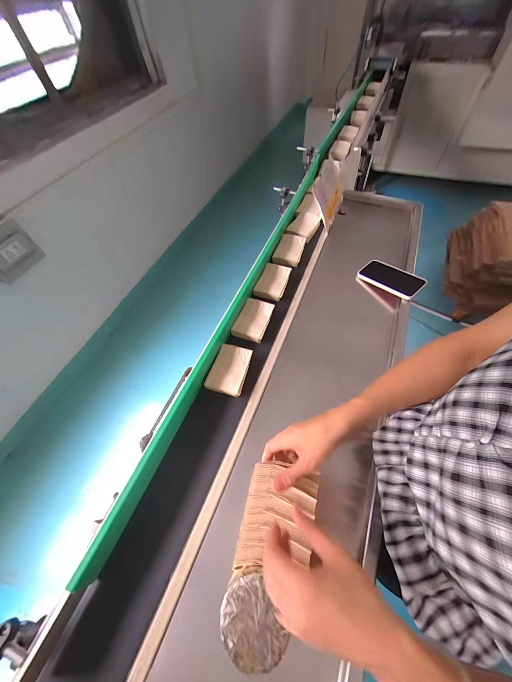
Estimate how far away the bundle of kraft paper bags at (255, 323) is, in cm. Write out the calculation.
Opposite edges: (260, 300), (243, 339)
True size ≈ 10.2 cm
Size in pixels = √((260 − 243)² + (339 − 300)²) = 43 px
Focal length ≈ 250 px
Depth = focal length × true size / size in pixels = 250 × 10.2 / 43 = 59.3 cm
